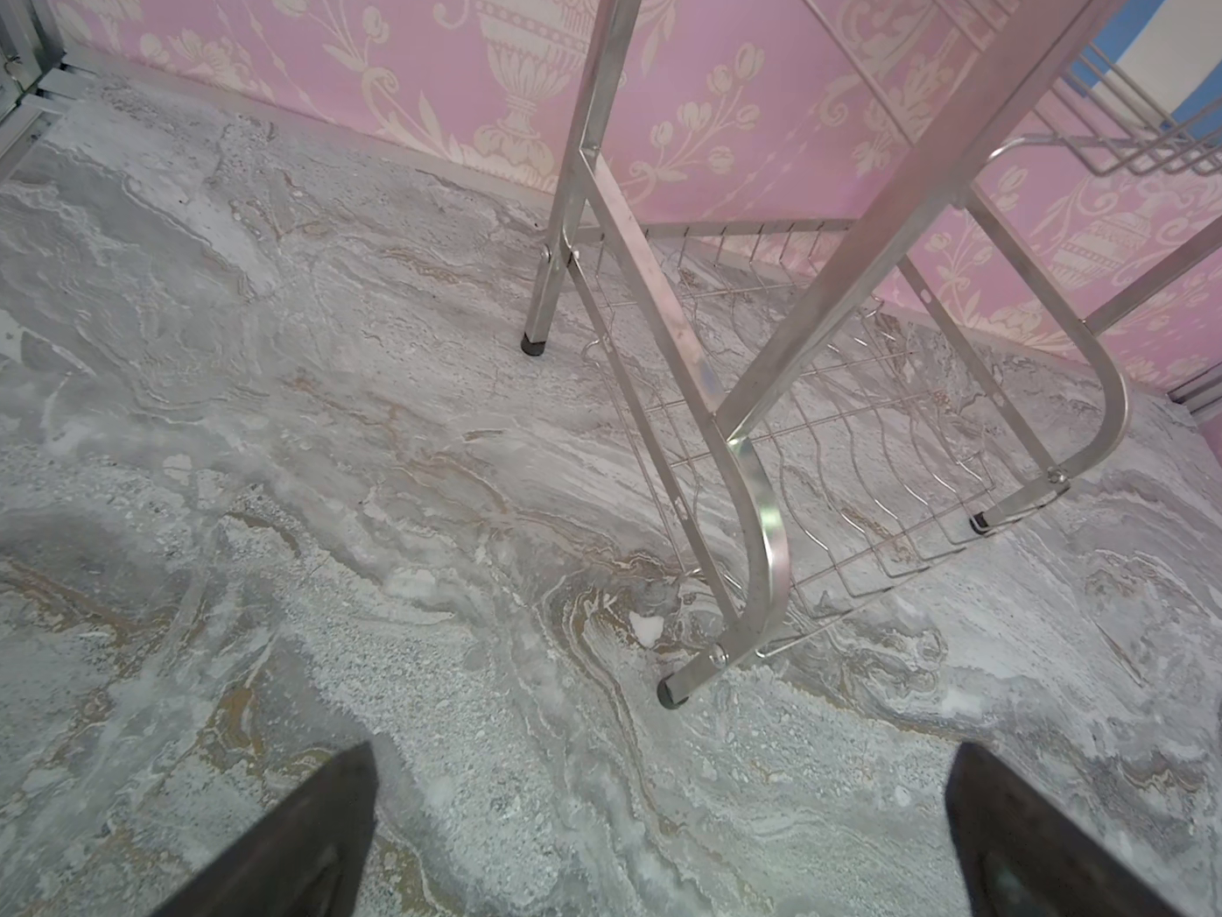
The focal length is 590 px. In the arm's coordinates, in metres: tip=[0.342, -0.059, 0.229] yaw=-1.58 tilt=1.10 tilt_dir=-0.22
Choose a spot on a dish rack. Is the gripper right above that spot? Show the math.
Dish rack: pixel (839, 447)
Spot straight below the gripper: (472, 839)
Offset right in the image ≈ 0.246 m
Offset up in the image ≈ 0.249 m
Image right, in the arm's axes = (cos(yaw), sin(yaw)) = (cos(-1.58), sin(-1.58)) = (-0.009, -1.000)
Image up, in the arm's axes = (-sin(yaw), cos(yaw)) = (1.000, -0.009)
Move = offset right × image right + offset up × image up = 0.246 × (-0.009, -1.000) + 0.249 × (1.000, -0.009) = (0.247, -0.248) m
New position = tip + move = (0.342, -0.059) + (0.247, -0.248) = (0.589, -0.307) m
Distance to move = √(0.247² + (-0.248)²) = 0.350 m
Lined up (within 0.02 m)? 0.350 ≥ 0.02, so no
